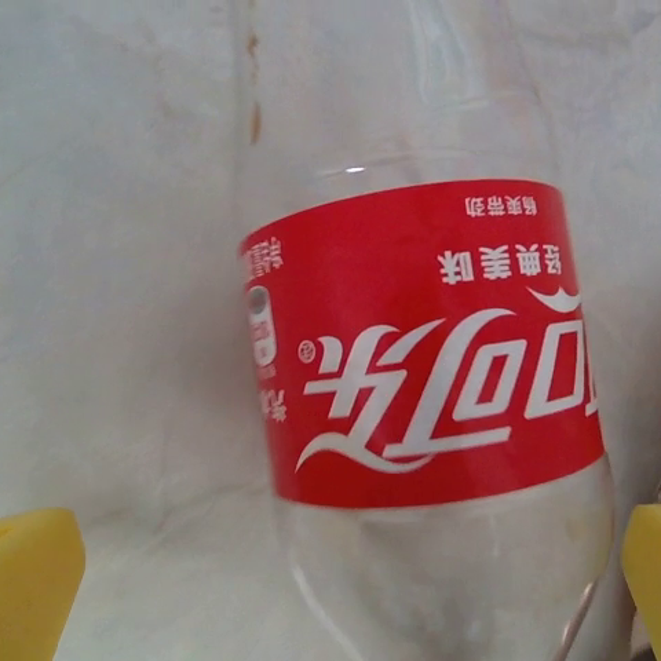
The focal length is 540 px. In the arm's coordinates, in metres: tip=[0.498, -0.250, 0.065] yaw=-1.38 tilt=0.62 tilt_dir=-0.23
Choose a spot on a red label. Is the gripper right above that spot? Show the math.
Red label: at (420, 354)
Spot straight below the gripper: (305, 495)
Error right in the image ≈ 0.005 m
Error up in the image ≈ 0.031 m
Image right, in the arm's axes = (cos(yaw), sin(yaw)) = (cos(-1.38), sin(-1.38)) = (0.190, -0.982)
Image up, in the arm's axes = (-sin(yaw), cos(yaw)) = (0.982, 0.190)
Move = error right × image right + error up × image up = 0.005 × (0.190, -0.982) + 0.031 × (0.982, 0.190) = (0.031, 0.001) m
New position = tip + move = (0.498, -0.250) + (0.031, 0.001) = (0.529, -0.249) m
Distance to move = √(0.031² + 0.001²) = 0.031 m
Lined up (within 0.02 m)? 0.031 ≥ 0.02, so no
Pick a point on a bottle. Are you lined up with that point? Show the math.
Bottle: at (427, 398)
Spot straight below the gripper: (305, 495)
Error right in the image ≈ 0.006 m
Error up in the image ≈ 0.024 m
Image right, in the arm's axes = (cos(yaw), sin(yaw)) = (cos(-1.38), sin(-1.38)) = (0.190, -0.982)
Image up, in the arm's axes = (-sin(yaw), cos(yaw)) = (0.982, 0.190)
Move = error right × image right + error up × image up = 0.006 × (0.190, -0.982) + 0.024 × (0.982, 0.190) = (0.025, -0.001) m
New position = tip + move = (0.498, -0.250) + (0.025, -0.001) = (0.523, -0.251) m
Distance to move = √(0.025² + (-0.001)²) = 0.025 m
Lined up (within 0.02 m)? 0.025 ≥ 0.02, so no
